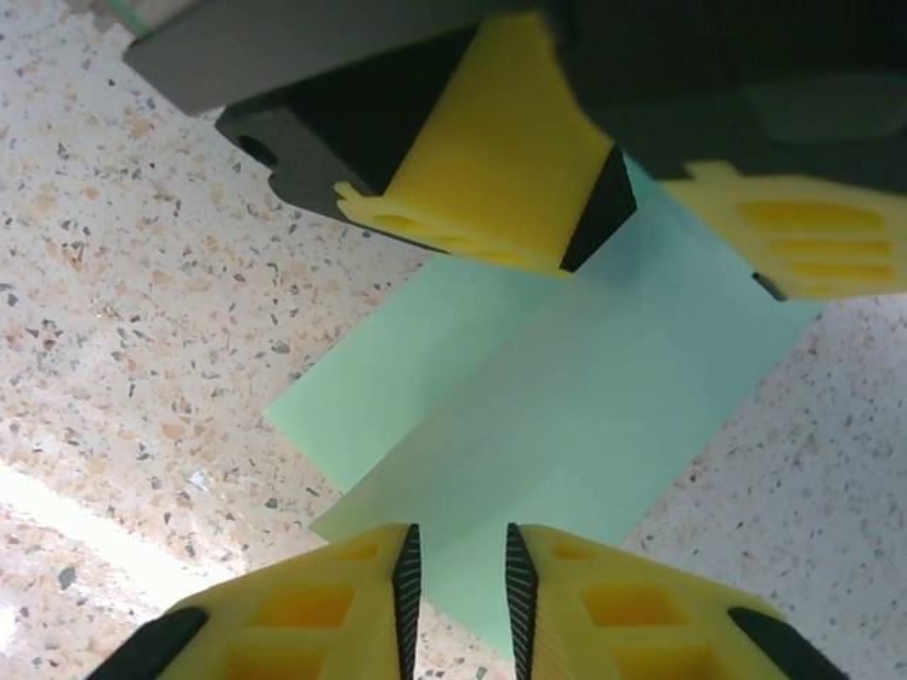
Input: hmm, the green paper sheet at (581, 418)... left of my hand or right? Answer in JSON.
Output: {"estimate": "right"}
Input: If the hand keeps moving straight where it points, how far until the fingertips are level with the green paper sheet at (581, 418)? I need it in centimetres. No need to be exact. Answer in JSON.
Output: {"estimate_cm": 7}
